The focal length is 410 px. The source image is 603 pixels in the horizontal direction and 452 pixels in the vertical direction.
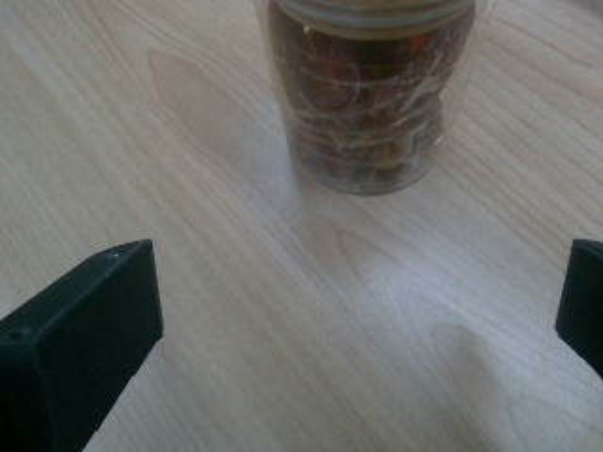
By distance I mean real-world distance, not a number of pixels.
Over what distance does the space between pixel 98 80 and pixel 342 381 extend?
173 mm

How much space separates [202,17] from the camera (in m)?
0.21

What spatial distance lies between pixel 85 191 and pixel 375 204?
0.12 metres

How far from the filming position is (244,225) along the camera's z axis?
15.6 centimetres

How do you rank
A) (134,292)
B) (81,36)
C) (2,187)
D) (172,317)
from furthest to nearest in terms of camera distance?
1. (81,36)
2. (2,187)
3. (172,317)
4. (134,292)

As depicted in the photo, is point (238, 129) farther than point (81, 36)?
No

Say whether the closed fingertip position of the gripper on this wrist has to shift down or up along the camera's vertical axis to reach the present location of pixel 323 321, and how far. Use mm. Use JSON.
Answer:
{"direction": "down", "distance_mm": 24}

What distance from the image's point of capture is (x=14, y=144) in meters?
0.18

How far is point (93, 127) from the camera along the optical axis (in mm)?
184

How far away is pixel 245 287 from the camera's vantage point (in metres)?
0.15

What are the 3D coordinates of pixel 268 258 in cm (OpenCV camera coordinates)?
(-1.2, 1.2, 15.0)

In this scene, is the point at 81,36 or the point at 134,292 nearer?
the point at 134,292

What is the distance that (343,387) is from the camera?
5.14 inches

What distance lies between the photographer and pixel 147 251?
0.09 m

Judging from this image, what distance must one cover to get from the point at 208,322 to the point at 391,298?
0.06 m

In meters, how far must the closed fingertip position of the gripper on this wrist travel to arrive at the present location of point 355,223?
0.04

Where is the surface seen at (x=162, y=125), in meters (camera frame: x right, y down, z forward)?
(-0.060, -0.044, 0.181)

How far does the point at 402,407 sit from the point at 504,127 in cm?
11.4

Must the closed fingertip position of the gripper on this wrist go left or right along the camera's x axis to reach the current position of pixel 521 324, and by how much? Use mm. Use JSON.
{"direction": "right", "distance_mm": 58}

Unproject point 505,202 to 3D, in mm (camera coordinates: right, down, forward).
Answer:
(76, -9, 147)

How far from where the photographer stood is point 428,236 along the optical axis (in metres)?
0.15

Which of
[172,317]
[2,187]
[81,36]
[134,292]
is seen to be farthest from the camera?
[81,36]

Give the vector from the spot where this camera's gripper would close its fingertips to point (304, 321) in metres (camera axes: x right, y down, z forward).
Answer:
(-0.014, 0.024, 0.028)

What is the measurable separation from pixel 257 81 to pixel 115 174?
0.07 metres

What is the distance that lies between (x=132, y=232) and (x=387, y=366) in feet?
0.35

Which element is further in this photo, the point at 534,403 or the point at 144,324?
the point at 534,403

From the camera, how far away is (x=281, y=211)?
0.16 metres
